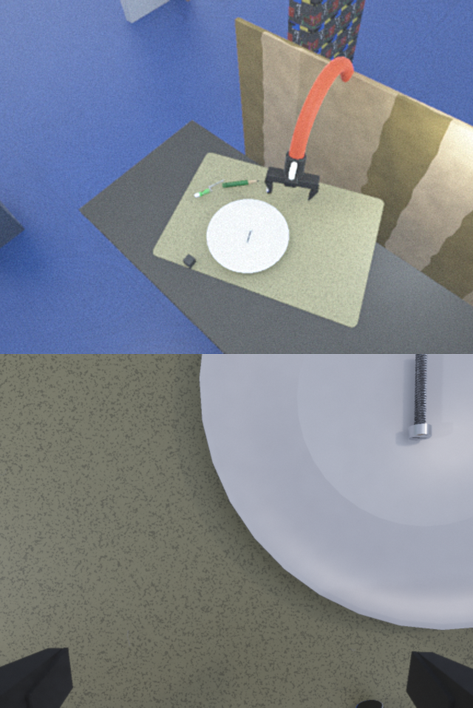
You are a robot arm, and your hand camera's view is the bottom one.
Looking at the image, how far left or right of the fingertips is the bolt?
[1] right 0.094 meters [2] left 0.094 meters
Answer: [1]
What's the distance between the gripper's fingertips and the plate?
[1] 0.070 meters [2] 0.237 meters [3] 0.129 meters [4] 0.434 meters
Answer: [3]
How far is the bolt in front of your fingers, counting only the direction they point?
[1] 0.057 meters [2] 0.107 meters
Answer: [2]
